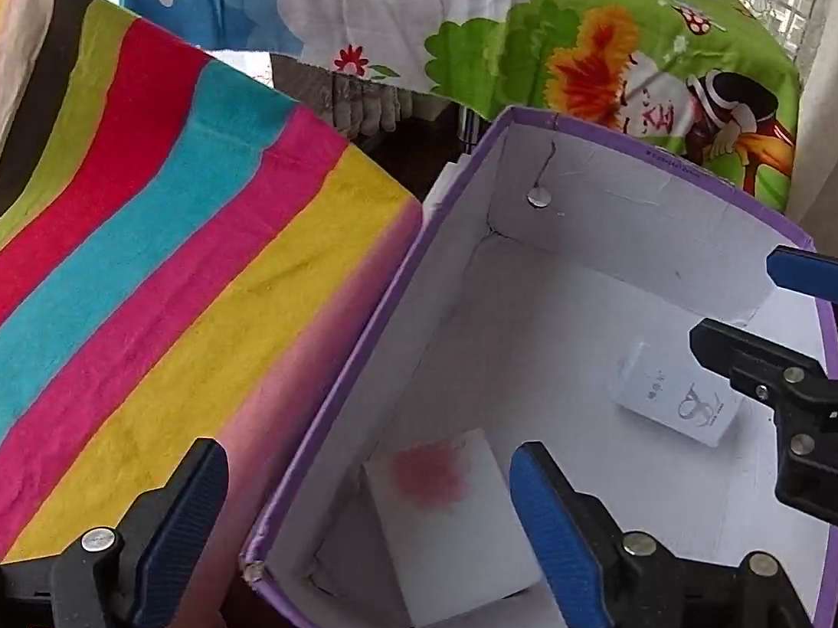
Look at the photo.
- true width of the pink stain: 37 millimeters
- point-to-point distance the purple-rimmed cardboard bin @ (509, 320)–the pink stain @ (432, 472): 137 millimeters
